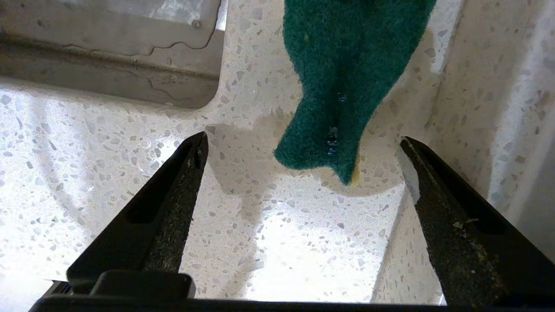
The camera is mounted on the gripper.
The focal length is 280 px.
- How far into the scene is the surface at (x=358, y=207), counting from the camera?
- Approximately 150 mm.
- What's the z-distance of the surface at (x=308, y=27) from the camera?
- About 111 mm from the camera.
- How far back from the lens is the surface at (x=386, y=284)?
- About 152 mm.
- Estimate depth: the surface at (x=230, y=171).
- Around 141 mm.
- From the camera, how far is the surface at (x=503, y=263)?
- I'd estimate 70 mm.
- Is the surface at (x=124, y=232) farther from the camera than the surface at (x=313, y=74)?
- no
